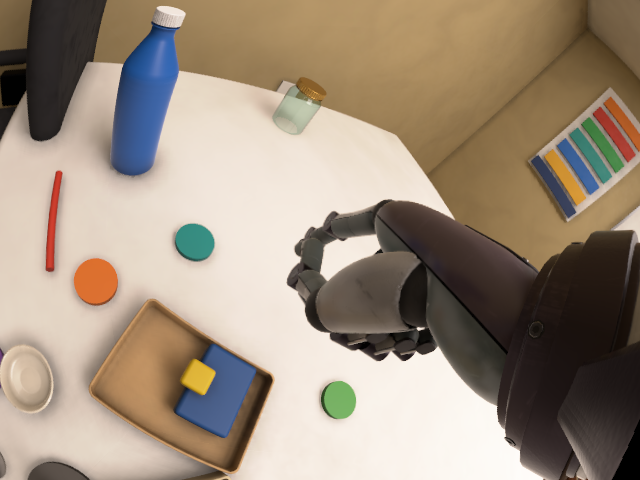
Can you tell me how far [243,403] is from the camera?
0.266m

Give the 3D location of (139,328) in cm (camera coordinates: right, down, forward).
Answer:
(-19.9, 9.8, 24.4)

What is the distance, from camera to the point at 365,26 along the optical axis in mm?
869

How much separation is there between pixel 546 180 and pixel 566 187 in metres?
0.185

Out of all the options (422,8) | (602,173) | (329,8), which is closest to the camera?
(329,8)

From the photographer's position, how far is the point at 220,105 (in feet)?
1.804

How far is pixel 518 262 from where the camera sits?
0.064 m

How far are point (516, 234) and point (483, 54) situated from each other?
1.462m

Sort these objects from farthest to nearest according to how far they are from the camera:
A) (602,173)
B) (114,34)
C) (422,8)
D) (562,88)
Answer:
(562,88), (602,173), (422,8), (114,34)

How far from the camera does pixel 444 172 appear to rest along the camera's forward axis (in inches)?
92.53

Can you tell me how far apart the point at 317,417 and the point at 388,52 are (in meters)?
1.364

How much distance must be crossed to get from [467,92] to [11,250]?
86.02 inches

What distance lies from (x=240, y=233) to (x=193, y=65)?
777mm

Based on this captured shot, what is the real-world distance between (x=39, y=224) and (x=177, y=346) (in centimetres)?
24.2

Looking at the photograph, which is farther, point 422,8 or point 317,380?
point 422,8

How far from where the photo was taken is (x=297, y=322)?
375 mm

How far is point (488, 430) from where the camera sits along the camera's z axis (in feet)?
1.556

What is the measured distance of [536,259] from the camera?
177.2 centimetres

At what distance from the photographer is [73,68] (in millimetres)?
267

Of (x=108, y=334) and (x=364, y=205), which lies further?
(x=364, y=205)

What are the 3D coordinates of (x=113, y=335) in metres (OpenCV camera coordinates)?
(-0.223, 0.103, 0.223)

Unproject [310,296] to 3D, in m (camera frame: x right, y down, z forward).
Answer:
(-0.004, 0.027, 0.126)

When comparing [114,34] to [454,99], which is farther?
[454,99]
